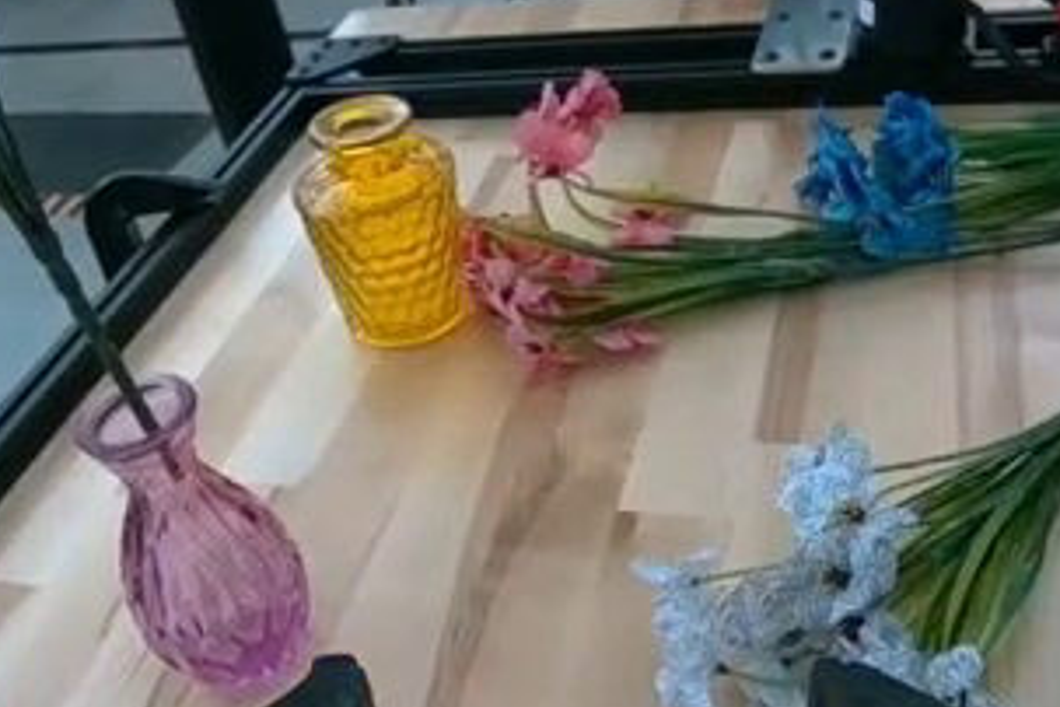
Question: Taking x to grow rightward, would the offset dx = x_object - x_centre for the pink vase at column 208, row 554 be positive or negative?
Answer: negative

Question: Would moving the yellow vase at column 379, row 194 leftward in the camera view bring it horizontally closer to the pink vase at column 208, row 554?
Answer: yes

